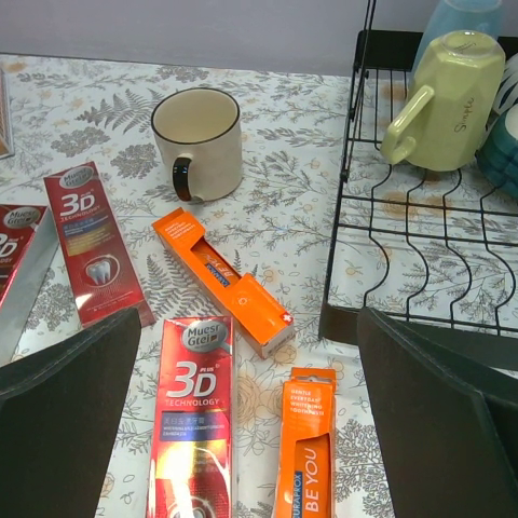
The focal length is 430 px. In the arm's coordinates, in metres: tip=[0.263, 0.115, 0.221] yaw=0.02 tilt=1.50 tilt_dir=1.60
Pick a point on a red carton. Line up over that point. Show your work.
Red carton: at (103, 275)
Going straight down, the gripper lands at: (267, 452)
Offset right in the image ≈ -0.141 m
Offset up in the image ≈ 0.137 m
Image right, in the arm's axes = (cos(yaw), sin(yaw)) = (cos(0.02), sin(0.02)) = (1.000, 0.020)
Image up, in the arm's axes = (-sin(yaw), cos(yaw)) = (-0.020, 1.000)
Move = offset right × image right + offset up × image up = -0.141 × (1.000, 0.020) + 0.137 × (-0.020, 1.000) = (-0.144, 0.134) m
Goal = tip + move = (0.263, 0.115) + (-0.144, 0.134) = (0.119, 0.249) m
Length of the move = √((-0.144)² + 0.134²) = 0.197 m
Lined up before the move (within 0.02 m)? 0.197 ≥ 0.02, so no
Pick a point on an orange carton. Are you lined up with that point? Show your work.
Orange carton: at (307, 447)
Going straight down, the gripper lands at: (267, 452)
Offset right in the image ≈ 0.028 m
Offset up in the image ≈ -0.001 m
Image right, in the arm's axes = (cos(yaw), sin(yaw)) = (cos(0.02), sin(0.02)) = (1.000, 0.020)
Image up, in the arm's axes = (-sin(yaw), cos(yaw)) = (-0.020, 1.000)
Move = offset right × image right + offset up × image up = 0.028 × (1.000, 0.020) + (-0.001) × (-0.020, 1.000) = (0.028, 0.000) m
Goal = tip + move = (0.263, 0.115) + (0.028, 0.000) = (0.291, 0.115) m
Length of the move = √(0.028² + 0.000²) = 0.028 m
Lined up (within 0.02 m)? 0.028 ≥ 0.02, so no
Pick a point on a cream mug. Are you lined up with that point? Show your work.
Cream mug: at (196, 123)
Going straight down, the gripper lands at: (267, 452)
Offset right in the image ≈ -0.068 m
Offset up in the image ≈ 0.311 m
Image right, in the arm's axes = (cos(yaw), sin(yaw)) = (cos(0.02), sin(0.02)) = (1.000, 0.020)
Image up, in the arm's axes = (-sin(yaw), cos(yaw)) = (-0.020, 1.000)
Move = offset right × image right + offset up × image up = -0.068 × (1.000, 0.020) + 0.311 × (-0.020, 1.000) = (-0.074, 0.310) m
Goal = tip + move = (0.263, 0.115) + (-0.074, 0.310) = (0.189, 0.425) m
Length of the move = √((-0.074)² + 0.310²) = 0.319 m
Lined up (within 0.02 m)? 0.319 ≥ 0.02, so no
